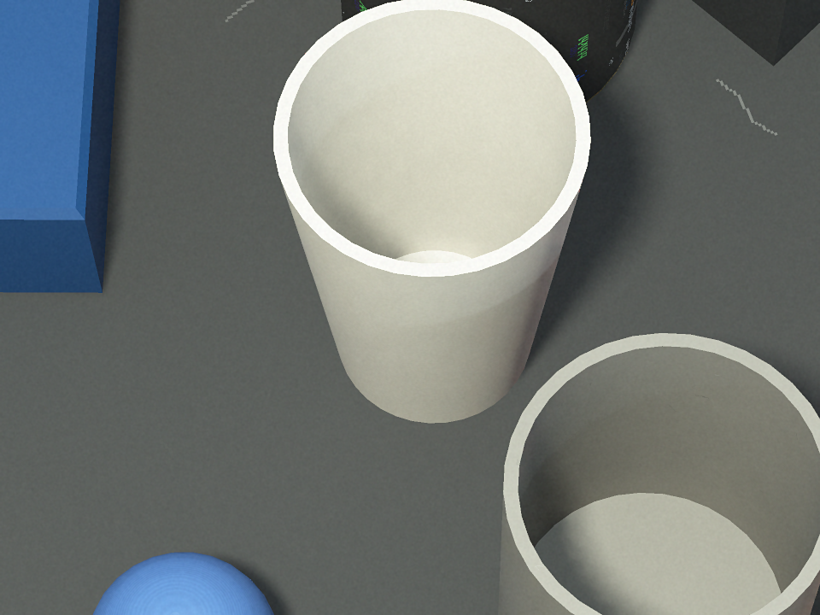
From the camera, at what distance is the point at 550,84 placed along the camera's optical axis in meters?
0.65

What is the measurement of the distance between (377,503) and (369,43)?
0.382ft

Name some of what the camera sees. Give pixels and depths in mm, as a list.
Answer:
- cup (432,183): 704 mm

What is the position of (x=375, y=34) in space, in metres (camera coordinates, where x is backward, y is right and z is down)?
(-0.650, -0.007, -0.059)

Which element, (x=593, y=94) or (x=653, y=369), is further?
(x=593, y=94)

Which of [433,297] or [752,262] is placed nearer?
[433,297]

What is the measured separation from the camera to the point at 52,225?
69.5 centimetres

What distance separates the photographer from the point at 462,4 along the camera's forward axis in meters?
0.65

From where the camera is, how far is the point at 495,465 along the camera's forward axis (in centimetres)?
70.9

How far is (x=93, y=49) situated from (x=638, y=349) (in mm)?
163

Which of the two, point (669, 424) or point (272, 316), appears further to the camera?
point (272, 316)

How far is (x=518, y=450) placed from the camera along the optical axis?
0.62m

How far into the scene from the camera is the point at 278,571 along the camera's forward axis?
699mm

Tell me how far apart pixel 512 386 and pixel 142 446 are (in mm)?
89

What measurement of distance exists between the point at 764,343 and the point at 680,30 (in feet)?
0.29

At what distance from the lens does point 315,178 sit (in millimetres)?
667

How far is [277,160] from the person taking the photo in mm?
631

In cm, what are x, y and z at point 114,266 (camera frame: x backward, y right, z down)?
(-73.3, -7.2, -1.0)
